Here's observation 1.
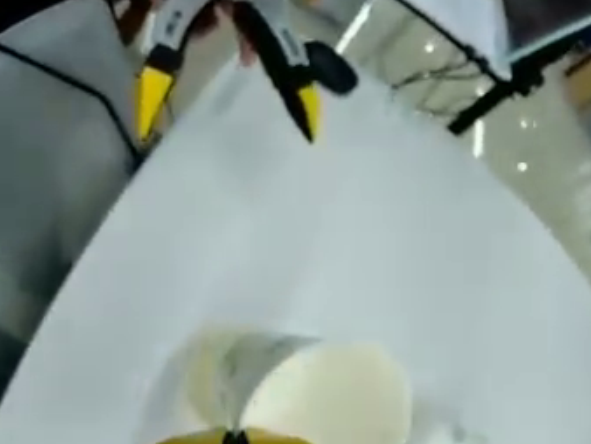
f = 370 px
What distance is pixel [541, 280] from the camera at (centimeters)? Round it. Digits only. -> 55
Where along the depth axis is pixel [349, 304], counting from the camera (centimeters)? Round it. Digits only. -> 37
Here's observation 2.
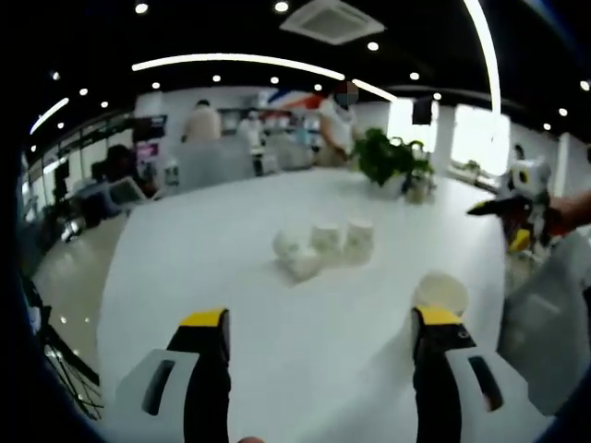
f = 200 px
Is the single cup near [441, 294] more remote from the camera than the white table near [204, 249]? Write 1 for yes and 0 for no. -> 0
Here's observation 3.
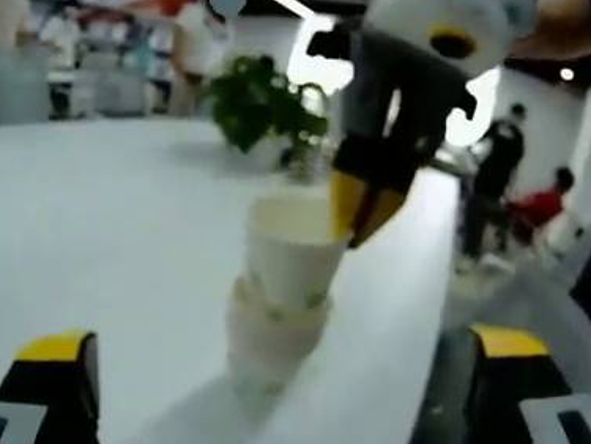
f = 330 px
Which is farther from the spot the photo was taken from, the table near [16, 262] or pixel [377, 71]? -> table near [16, 262]
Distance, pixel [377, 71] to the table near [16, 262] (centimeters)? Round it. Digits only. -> 42
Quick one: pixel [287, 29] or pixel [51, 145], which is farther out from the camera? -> pixel [287, 29]
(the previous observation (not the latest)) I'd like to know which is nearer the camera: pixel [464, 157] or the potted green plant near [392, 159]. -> potted green plant near [392, 159]
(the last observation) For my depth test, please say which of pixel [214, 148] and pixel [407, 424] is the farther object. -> pixel [214, 148]
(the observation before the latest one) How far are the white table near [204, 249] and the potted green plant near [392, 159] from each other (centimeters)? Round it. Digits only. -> 72
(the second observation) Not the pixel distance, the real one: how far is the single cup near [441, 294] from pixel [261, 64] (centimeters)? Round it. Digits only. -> 559
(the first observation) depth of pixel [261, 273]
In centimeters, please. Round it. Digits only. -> 34
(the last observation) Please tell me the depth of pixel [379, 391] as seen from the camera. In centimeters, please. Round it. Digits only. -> 30
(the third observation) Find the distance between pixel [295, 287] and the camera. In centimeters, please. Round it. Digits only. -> 19
